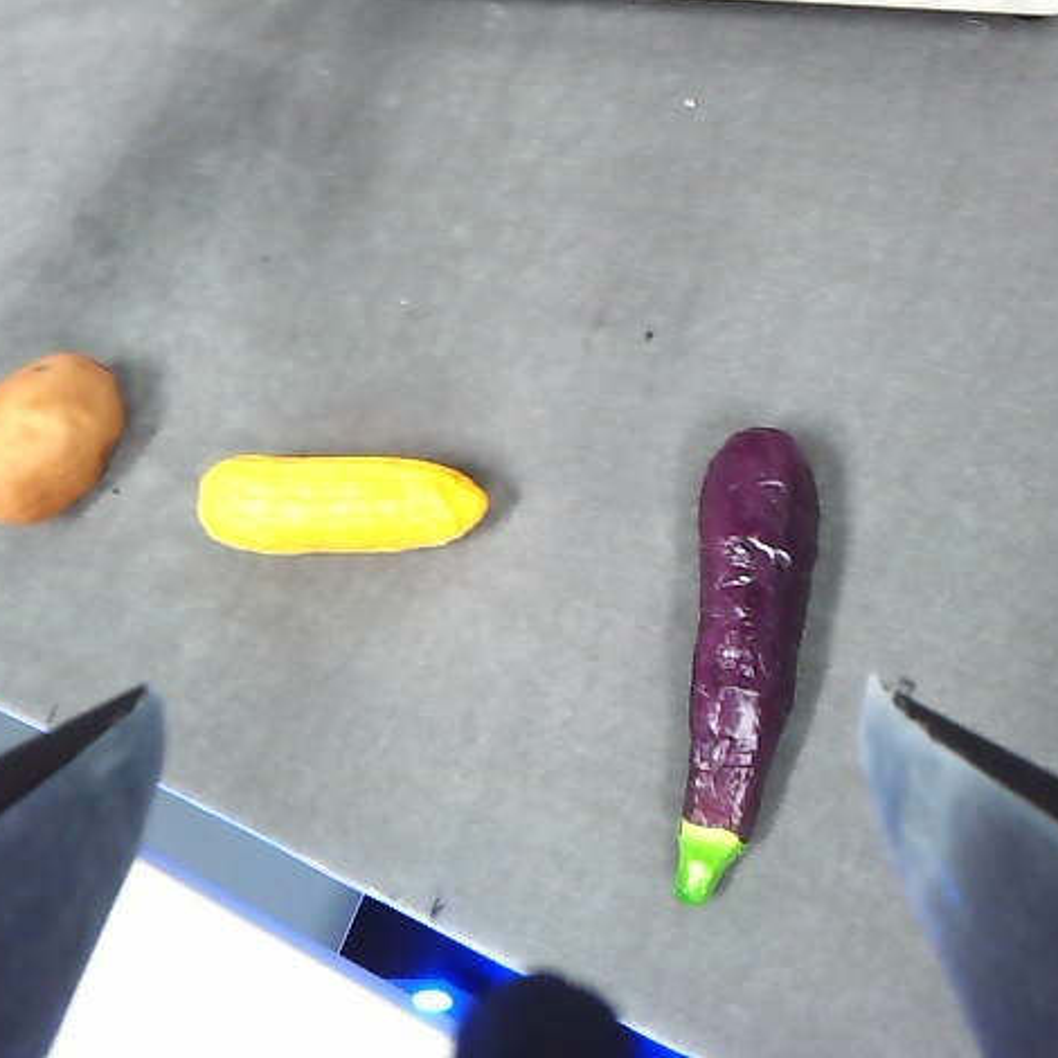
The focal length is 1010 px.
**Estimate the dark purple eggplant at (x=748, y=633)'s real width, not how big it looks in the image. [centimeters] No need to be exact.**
4 cm

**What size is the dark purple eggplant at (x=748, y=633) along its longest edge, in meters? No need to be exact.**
0.15 m

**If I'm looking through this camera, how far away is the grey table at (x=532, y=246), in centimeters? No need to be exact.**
47 cm

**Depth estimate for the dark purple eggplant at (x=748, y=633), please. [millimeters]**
346 mm

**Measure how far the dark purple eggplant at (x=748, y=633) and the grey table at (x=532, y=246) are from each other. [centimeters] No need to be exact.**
22 cm

